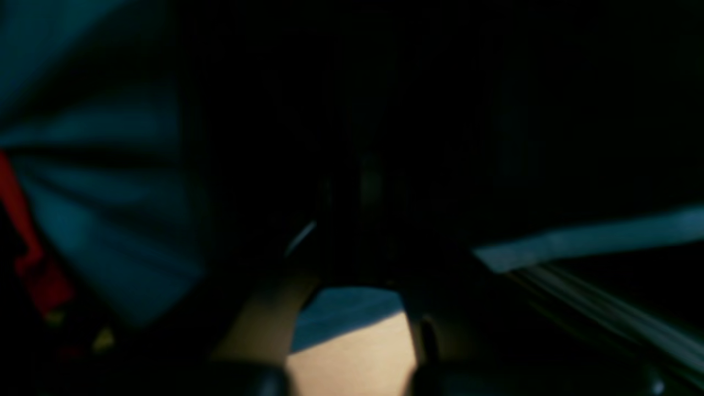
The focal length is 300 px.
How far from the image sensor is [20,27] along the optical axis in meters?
0.079
